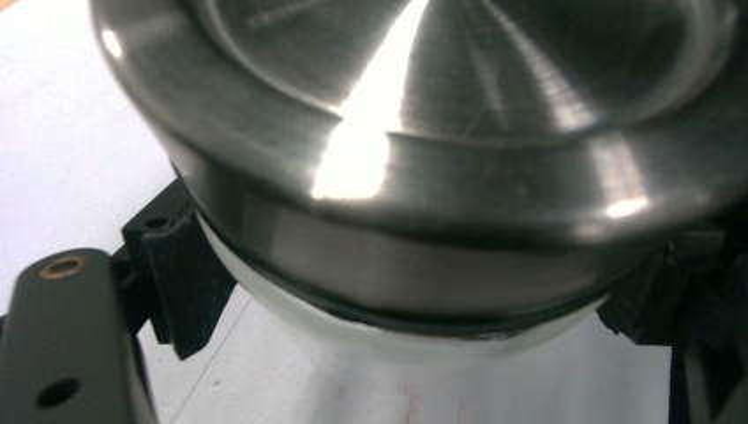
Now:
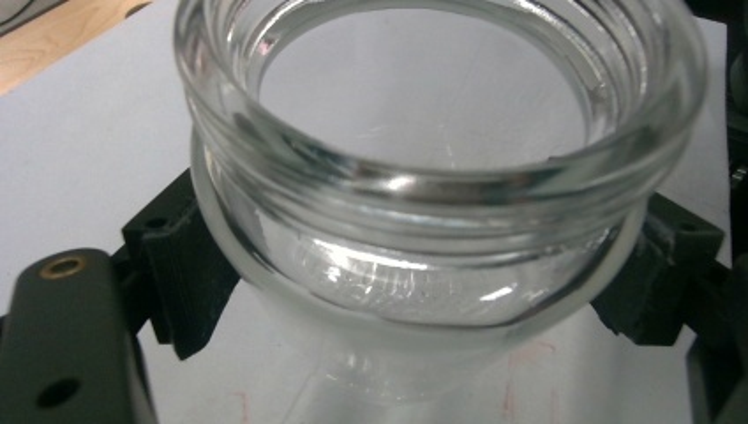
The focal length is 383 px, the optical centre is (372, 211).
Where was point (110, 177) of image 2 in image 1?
out of view
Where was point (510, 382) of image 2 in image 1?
[411, 394]
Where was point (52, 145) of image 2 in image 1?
out of view
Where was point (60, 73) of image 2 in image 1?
out of view
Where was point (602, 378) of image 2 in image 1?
[515, 386]
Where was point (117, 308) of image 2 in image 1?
on the gripper
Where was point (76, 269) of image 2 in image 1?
on the gripper
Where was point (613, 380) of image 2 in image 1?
[527, 387]
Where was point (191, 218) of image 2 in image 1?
on the gripper
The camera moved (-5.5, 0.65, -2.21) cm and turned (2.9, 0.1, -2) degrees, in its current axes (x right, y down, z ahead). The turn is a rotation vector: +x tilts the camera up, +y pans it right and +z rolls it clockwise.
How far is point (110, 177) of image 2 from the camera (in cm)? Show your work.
Same point in image 1: out of view, so can't triangulate
Depth ≈ 24.7 cm
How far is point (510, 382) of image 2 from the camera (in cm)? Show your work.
Same point in image 1: (411, 394)
Lens distortion: small
With the camera's turn undone = (411, 394) rotated by (-2.9, -0.1, 2) degrees = (404, 420)
Shift in x = 404 - 510 = -106 px
Pixels from centre = 404 - 372 = 32 px
Depth = (focal length * move right - pixels from centre * move ahead) / shift = (383 * (-5.5) - 32 * (-2.21)) / (-106) = (-2106.5 - (-70.72)) / (-106) = -2035.78 / (-106) = 19.2 cm
